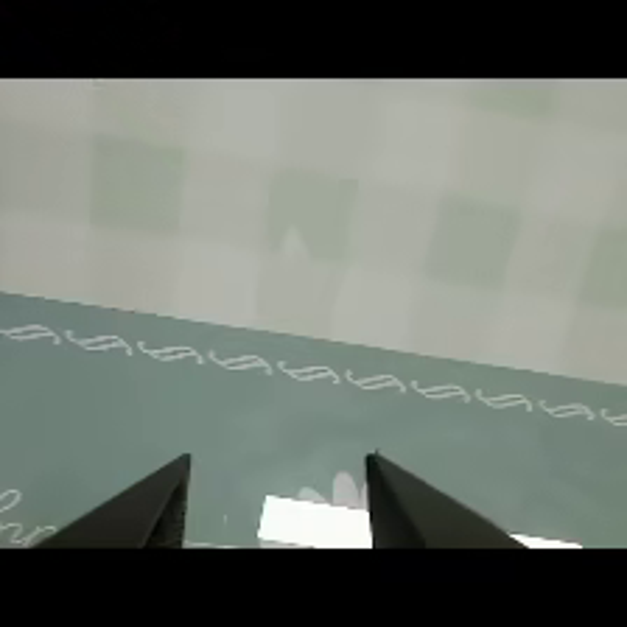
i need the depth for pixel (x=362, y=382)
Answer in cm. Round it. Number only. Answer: 35
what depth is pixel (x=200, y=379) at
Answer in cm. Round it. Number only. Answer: 34
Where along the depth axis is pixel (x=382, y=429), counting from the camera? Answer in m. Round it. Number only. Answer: 0.36
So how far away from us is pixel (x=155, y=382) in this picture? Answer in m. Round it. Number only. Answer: 0.34
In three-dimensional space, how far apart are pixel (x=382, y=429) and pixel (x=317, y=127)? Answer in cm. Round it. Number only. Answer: 17
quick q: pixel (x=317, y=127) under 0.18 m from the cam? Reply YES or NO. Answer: NO
